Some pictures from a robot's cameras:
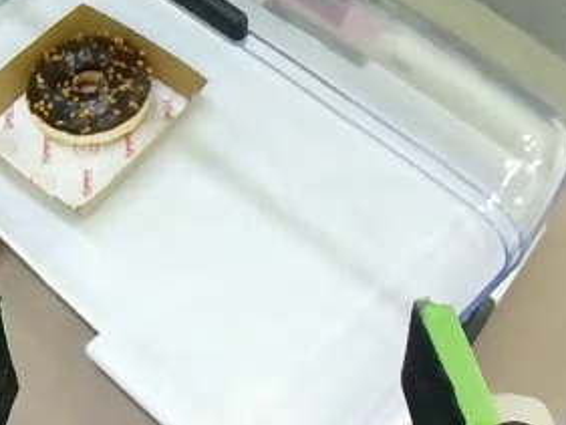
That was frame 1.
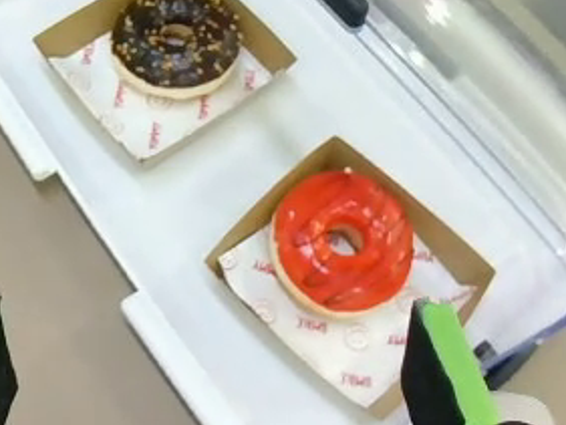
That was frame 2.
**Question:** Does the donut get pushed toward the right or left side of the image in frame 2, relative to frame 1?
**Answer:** Right

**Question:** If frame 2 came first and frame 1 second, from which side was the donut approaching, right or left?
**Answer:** Right

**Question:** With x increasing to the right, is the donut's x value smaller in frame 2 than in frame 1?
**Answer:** No

